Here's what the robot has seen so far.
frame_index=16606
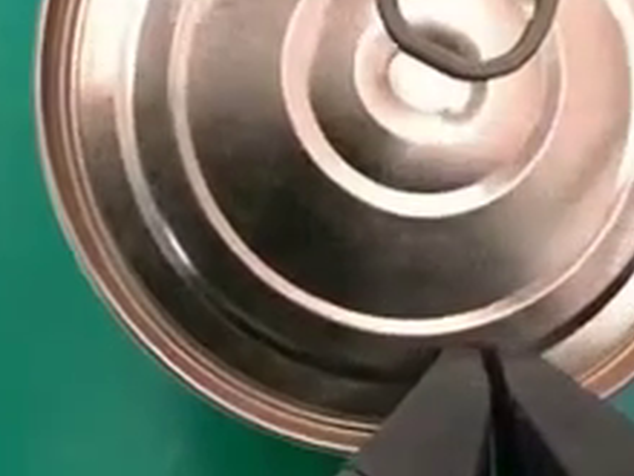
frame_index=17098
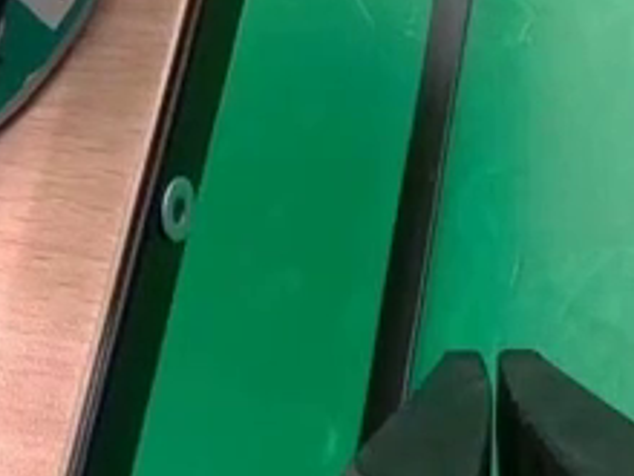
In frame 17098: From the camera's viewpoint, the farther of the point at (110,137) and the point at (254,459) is the point at (254,459).
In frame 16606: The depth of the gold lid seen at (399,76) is 11.7 cm.
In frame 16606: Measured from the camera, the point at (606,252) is 11.5 cm away.
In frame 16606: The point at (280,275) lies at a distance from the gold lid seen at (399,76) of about 2.9 cm.
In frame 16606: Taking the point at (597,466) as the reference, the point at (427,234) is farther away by 4.3 cm.
